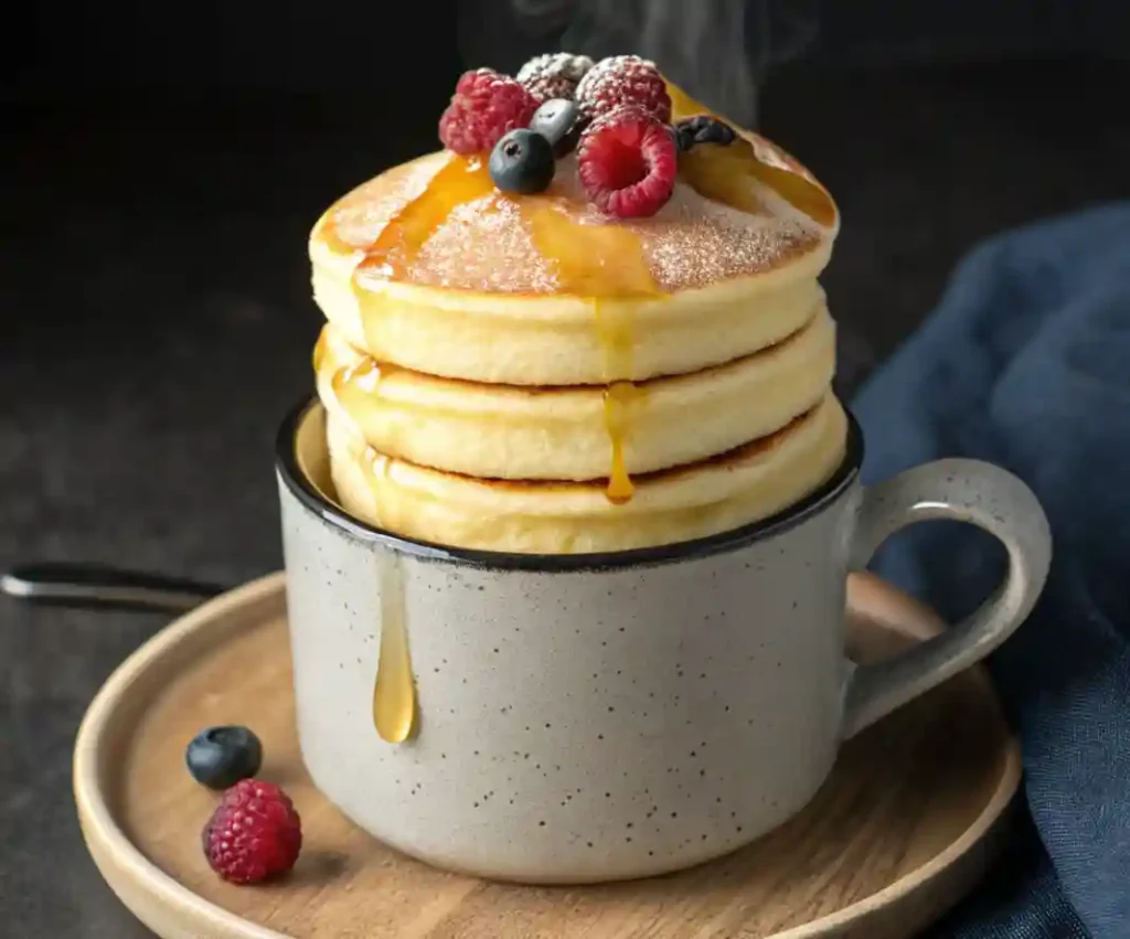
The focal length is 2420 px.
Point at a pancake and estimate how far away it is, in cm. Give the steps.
Location: (576, 353)
Opposite edges: (315, 366), (834, 334)
Apparent size = √((834 − 315)² + (366 − 334)²) = 520 px
Real size ≈ 9.1 cm
Depth = focal length × real size / apparent size = 2420 × 9.1 / 520 = 42.4 cm
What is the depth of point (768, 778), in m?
0.451
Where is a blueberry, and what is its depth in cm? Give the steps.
Location: (224, 756)
Opposite edges: (187, 763), (263, 748)
Apparent size = √((263 − 187)² + (763 − 748)²) = 77 px
Real size ≈ 1.5 cm
Depth = focal length × real size / apparent size = 2420 × 1.5 / 77 = 47.1 cm
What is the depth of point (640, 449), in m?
0.418
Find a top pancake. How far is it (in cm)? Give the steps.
Location: (572, 268)
Opposite edges: (315, 281), (830, 254)
Apparent size = √((830 − 315)² + (281 − 254)²) = 516 px
Real size ≈ 8.9 cm
Depth = focal length × real size / apparent size = 2420 × 8.9 / 516 = 41.7 cm
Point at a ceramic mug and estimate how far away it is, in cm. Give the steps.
Location: (611, 670)
Opposite edges: (300, 710), (1030, 608)
Apparent size = √((1030 − 300)² + (710 − 608)²) = 737 px
Real size ≈ 13.4 cm
Depth = focal length × real size / apparent size = 2420 × 13.4 / 737 = 44.0 cm
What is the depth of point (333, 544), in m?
0.438
